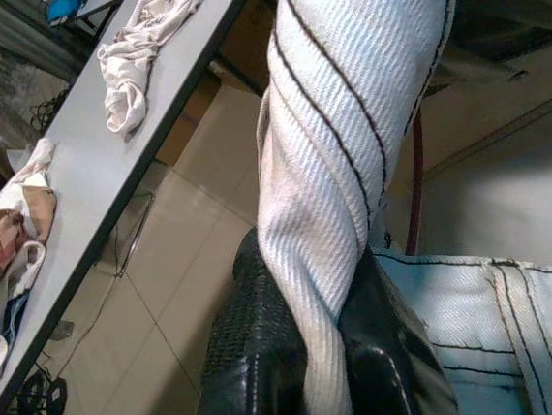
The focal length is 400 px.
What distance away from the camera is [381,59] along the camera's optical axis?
0.216 feet

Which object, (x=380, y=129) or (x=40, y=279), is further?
(x=40, y=279)

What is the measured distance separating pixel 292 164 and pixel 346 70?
0.018 meters

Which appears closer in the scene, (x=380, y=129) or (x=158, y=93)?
(x=380, y=129)

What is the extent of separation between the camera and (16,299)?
0.597 metres

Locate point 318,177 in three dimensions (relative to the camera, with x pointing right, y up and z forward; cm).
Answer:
(0.7, 0.5, 6.3)

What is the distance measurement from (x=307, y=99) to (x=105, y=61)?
688mm

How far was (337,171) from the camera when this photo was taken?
63 mm

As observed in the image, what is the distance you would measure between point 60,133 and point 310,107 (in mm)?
1001

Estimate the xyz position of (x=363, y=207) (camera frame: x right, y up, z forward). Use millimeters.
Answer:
(15, 0, 65)

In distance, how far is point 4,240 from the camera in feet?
1.934

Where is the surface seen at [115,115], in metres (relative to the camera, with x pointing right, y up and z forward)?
(-0.234, 0.133, 0.566)

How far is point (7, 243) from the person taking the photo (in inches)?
23.12

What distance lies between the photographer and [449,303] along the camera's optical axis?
0.324 feet

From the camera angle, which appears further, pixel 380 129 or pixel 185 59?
pixel 185 59

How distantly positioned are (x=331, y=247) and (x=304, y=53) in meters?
0.034

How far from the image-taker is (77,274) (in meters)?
0.529

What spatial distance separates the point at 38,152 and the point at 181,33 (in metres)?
0.481

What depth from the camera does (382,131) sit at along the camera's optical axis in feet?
0.218

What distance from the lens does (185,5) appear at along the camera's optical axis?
61.4 centimetres
